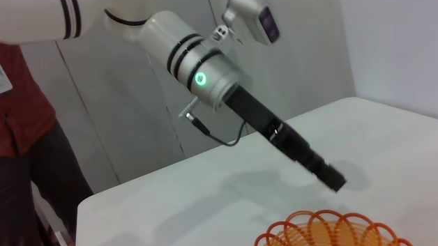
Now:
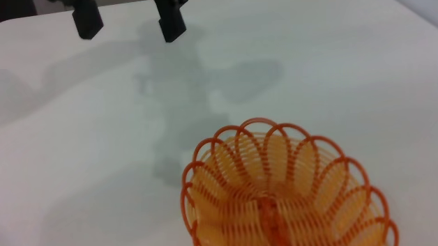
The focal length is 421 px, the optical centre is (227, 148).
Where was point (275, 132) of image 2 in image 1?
[314, 220]
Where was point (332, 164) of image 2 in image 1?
[366, 233]
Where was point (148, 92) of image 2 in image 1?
[208, 222]
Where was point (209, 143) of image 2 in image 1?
[264, 238]
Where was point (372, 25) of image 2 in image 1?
[378, 130]
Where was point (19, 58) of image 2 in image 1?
[103, 222]
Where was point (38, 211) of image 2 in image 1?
out of view
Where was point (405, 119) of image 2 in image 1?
[426, 193]
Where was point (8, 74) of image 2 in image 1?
[97, 235]
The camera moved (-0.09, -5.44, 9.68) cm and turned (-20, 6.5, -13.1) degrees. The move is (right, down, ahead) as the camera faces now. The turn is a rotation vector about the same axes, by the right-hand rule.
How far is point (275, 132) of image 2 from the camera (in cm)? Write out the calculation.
Same point in image 1: (314, 220)
Lens distortion: small
With the camera's turn undone = (314, 220) rotated by (20, -6.5, 13.1) degrees = (263, 85)
Disparity in y = 85 - 132 = -47 px
Pixels from centre = 85 - 148 = -63 px
Depth = (focal length * move down - pixels from centre * move ahead) / disparity = (421 * (-5.44) - (-63) * 9.68) / (-47) = (-2290.24 - (-609.84)) / (-47) = -1680.4 / (-47) = 35.8 cm
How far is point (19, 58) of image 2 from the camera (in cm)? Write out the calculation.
Same point in image 1: (103, 222)
Lens distortion: small
With the camera's turn undone = (103, 222) rotated by (20, -6.5, 13.1) degrees = (50, 37)
Disparity in x = 50 - 19 = 31 px
Pixels from centre = 50 - 227 = -177 px
Depth = (focal length * move right - pixels from centre * move ahead) / disparity = (421 * (-0.09) - (-177) * 9.68) / 31 = (-37.89 - (-1713.36)) / 31 = 1675.47 / 31 = 54.0 cm
